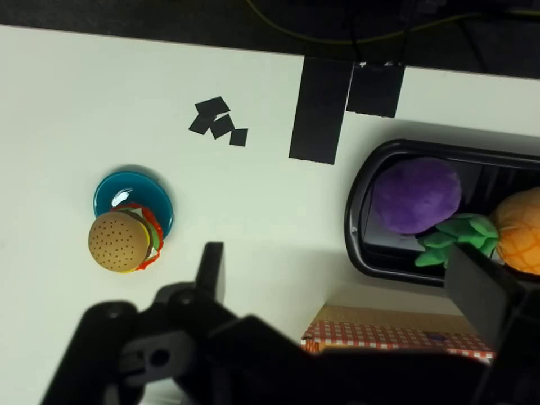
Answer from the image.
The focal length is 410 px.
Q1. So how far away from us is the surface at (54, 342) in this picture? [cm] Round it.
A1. It's roughly 58 centimeters from the lens.

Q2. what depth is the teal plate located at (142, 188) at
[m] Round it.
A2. I'd say 0.48 meters.

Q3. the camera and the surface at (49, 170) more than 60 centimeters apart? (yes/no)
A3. no

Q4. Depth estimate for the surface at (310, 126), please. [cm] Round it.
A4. The surface at (310, 126) sits about 45 centimeters away.

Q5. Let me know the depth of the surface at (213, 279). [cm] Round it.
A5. 13 centimeters from the camera.

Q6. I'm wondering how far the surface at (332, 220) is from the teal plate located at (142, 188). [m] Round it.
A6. It comes to 0.23 meters.

